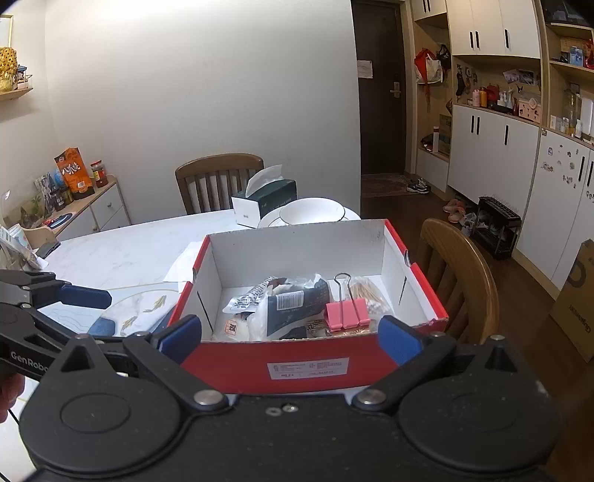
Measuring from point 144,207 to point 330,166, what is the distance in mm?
1020

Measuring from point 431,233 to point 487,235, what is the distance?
1672mm

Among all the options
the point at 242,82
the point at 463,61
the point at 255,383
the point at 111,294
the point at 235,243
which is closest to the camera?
the point at 255,383

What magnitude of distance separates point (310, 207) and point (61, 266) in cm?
71.8

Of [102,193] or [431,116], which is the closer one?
[102,193]

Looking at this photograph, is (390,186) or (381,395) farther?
(390,186)

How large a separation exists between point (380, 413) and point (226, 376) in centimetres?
25.6

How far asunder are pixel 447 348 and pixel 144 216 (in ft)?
5.186

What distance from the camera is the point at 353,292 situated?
38.3cm

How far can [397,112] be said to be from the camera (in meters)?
2.657

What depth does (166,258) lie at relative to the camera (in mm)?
570

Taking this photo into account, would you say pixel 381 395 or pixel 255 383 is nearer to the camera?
pixel 381 395

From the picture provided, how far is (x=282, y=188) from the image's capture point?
64.9cm

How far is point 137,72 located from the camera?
96.1 centimetres

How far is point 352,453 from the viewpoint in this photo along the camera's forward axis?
4.0cm

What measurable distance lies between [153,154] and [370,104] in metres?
2.358

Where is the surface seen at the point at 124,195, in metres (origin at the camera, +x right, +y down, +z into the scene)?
(-0.918, -0.316, 1.287)

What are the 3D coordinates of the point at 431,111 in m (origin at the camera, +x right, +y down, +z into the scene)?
(1.498, -1.527, 2.412)

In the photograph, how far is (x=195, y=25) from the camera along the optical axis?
89.0 cm

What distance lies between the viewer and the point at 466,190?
2018 mm

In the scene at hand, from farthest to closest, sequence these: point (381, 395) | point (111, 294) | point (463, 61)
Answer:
1. point (463, 61)
2. point (111, 294)
3. point (381, 395)

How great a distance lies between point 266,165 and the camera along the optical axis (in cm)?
131.6

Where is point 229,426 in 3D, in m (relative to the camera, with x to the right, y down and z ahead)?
(-0.013, 0.035, 0.046)
